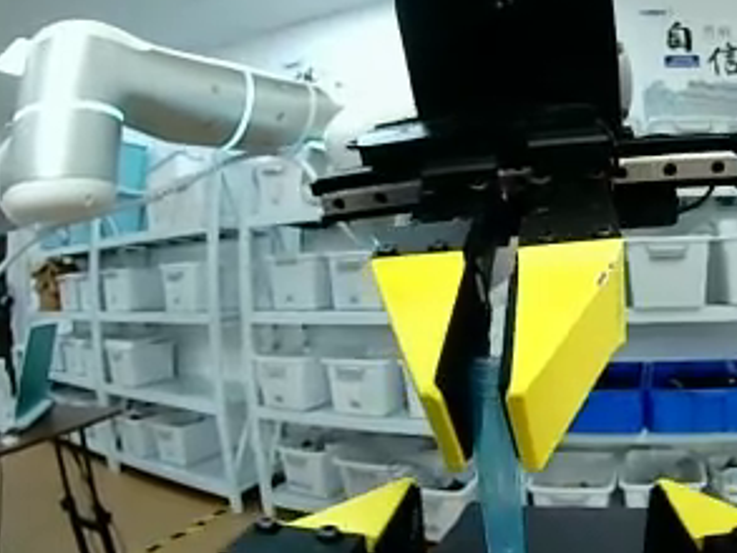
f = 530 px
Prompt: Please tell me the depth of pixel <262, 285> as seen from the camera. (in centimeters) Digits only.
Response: 269.7

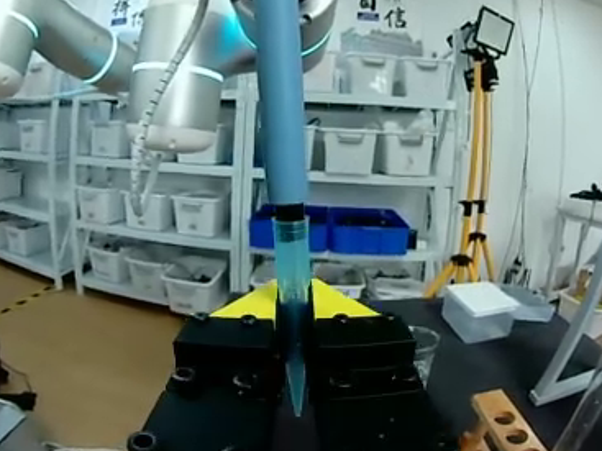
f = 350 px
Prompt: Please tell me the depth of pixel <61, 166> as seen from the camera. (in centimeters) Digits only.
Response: 232.4

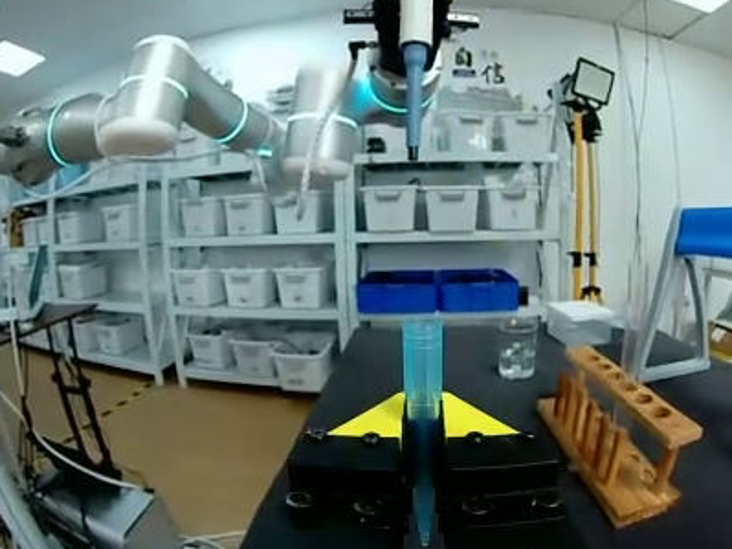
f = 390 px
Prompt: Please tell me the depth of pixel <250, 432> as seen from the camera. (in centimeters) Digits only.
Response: 180.1

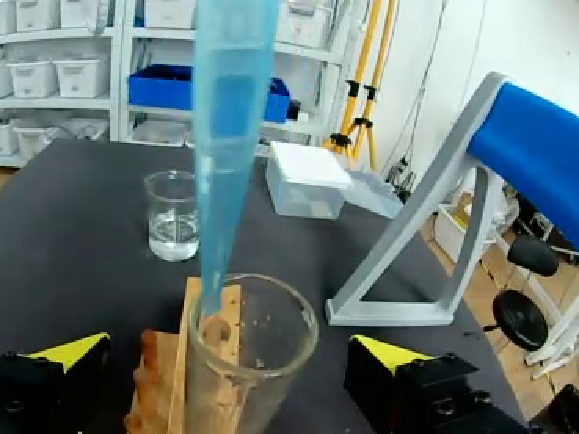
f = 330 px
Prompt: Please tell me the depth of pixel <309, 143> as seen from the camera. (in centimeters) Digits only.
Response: 223.3

